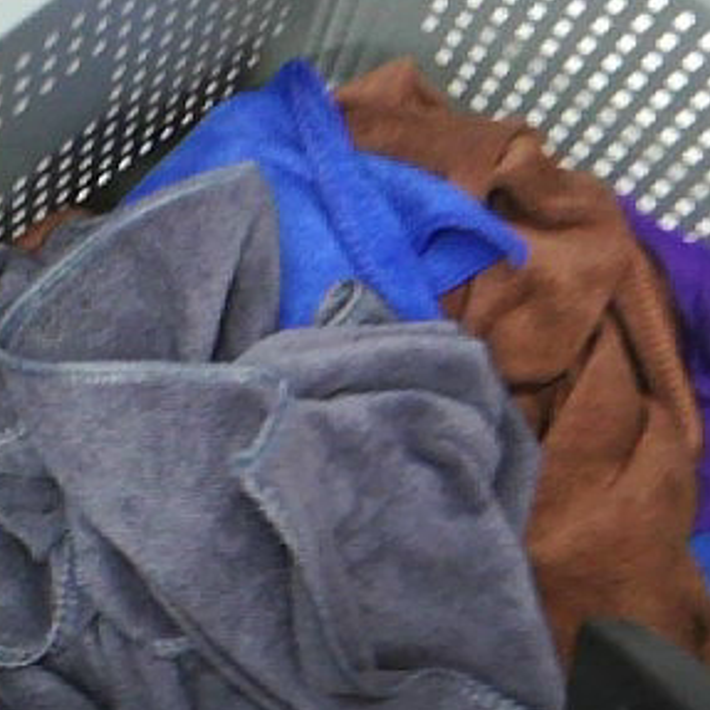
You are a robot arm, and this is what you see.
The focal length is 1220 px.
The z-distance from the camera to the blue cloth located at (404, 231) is 39.5 centimeters.
